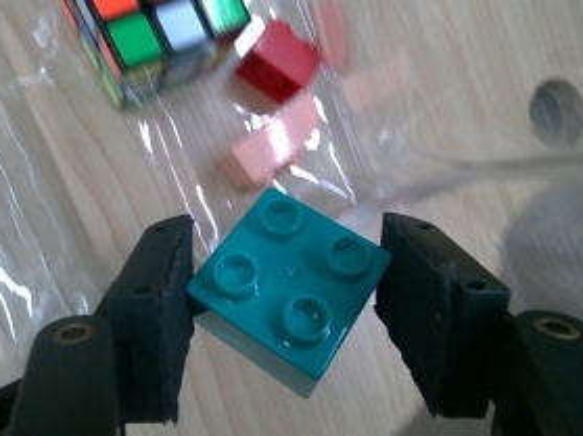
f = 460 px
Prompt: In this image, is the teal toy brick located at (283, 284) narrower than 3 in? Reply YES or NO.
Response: YES

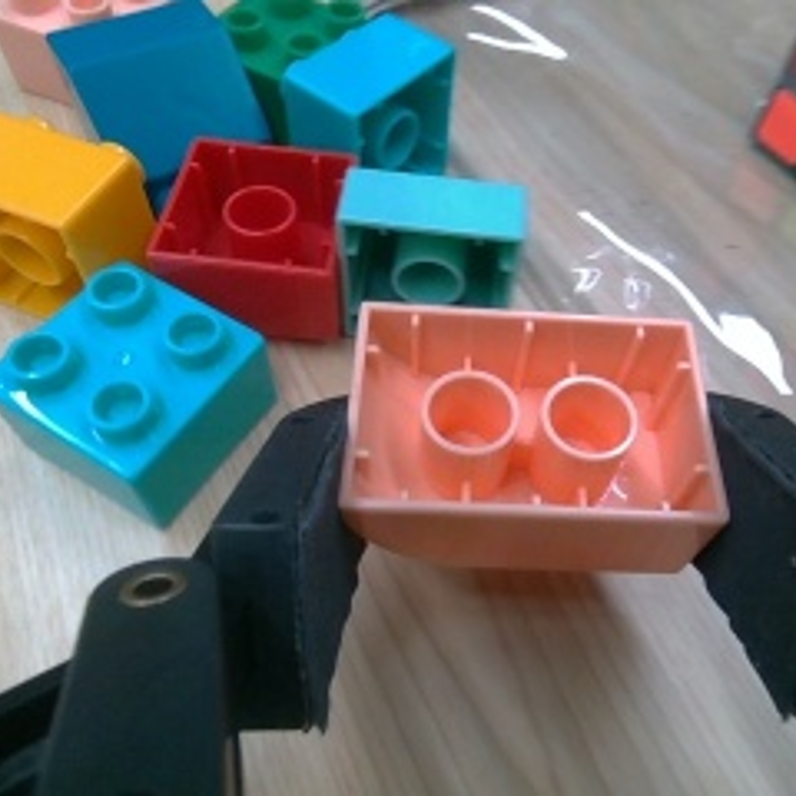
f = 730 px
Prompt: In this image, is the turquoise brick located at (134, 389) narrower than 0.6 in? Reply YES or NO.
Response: NO

